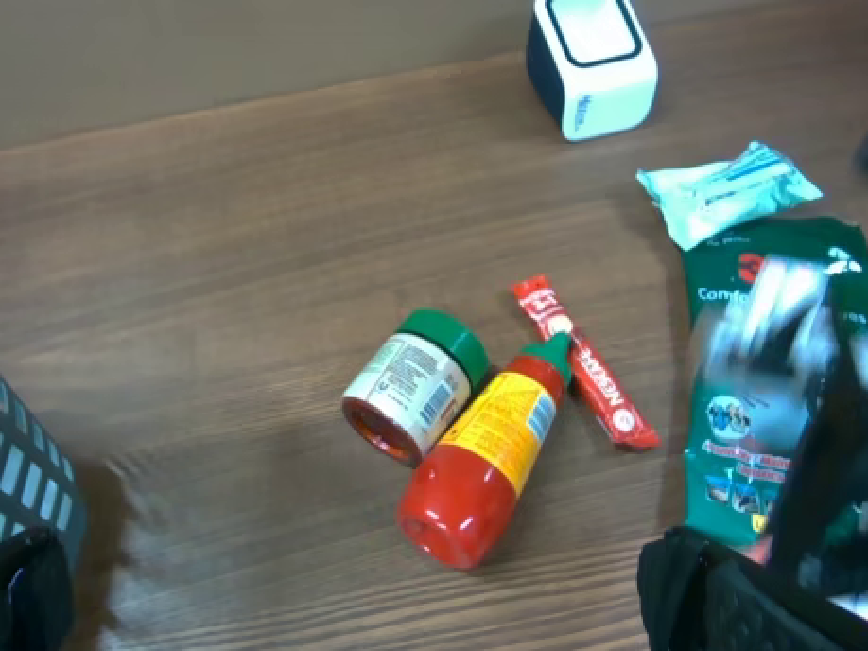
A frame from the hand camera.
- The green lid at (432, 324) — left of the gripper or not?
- No
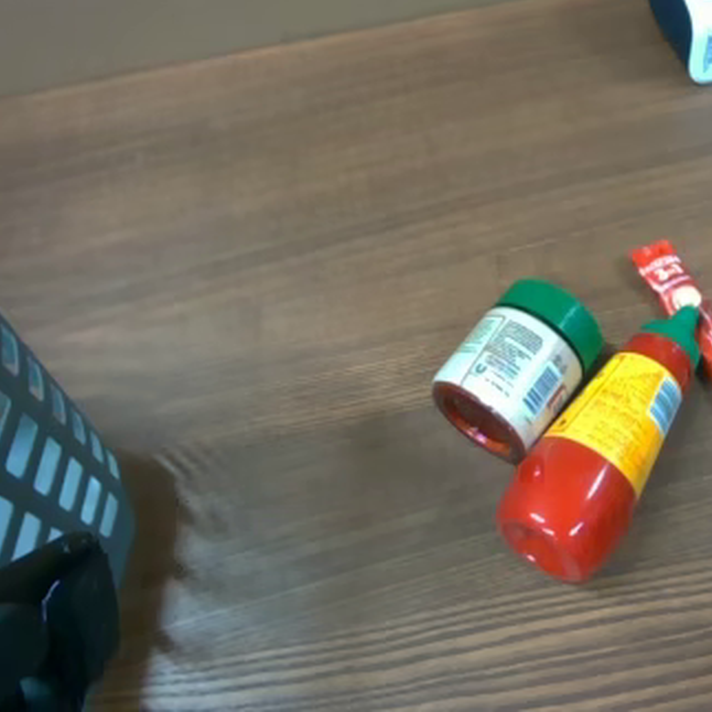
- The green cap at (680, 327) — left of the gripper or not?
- No
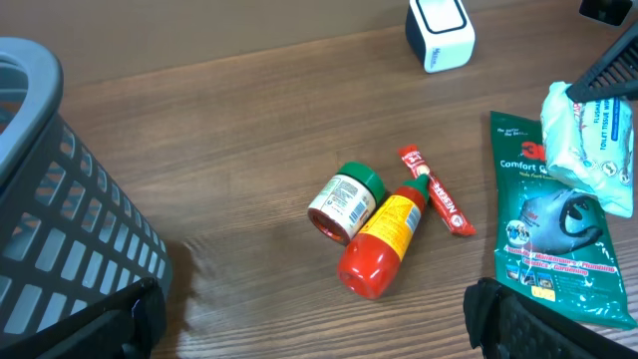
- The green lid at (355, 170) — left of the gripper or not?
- No
